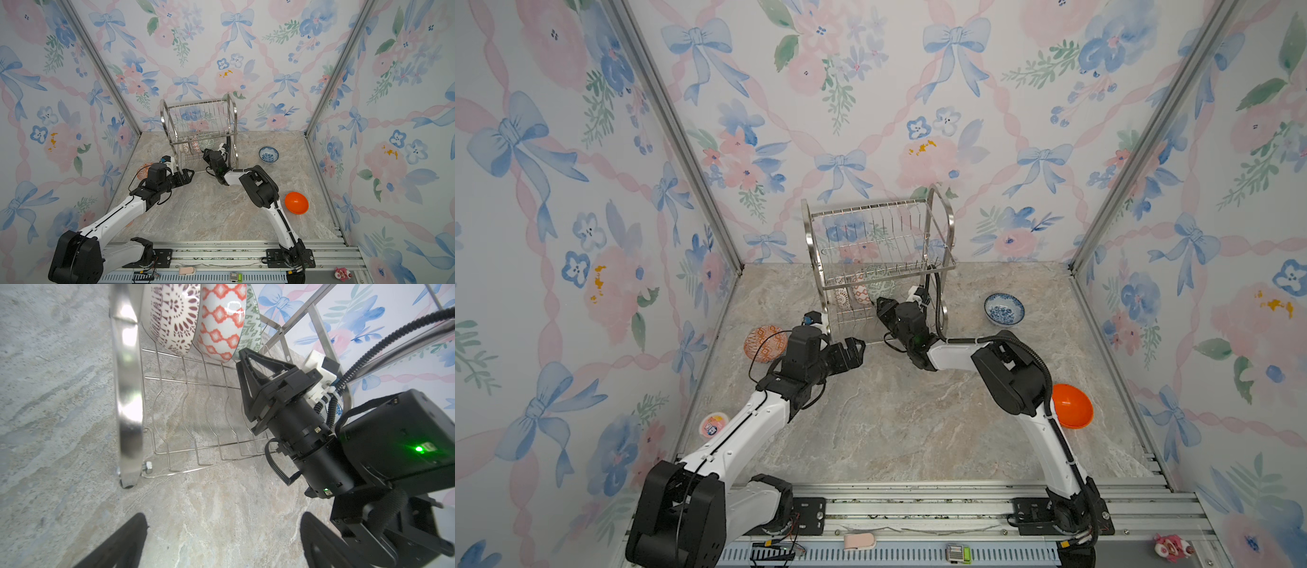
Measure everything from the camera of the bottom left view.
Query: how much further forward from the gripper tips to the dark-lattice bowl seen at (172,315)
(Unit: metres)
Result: ~0.133 m
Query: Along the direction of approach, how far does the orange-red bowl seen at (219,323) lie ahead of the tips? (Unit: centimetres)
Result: ~15.5 cm
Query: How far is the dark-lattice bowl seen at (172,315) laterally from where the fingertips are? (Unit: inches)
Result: left 2.0 in
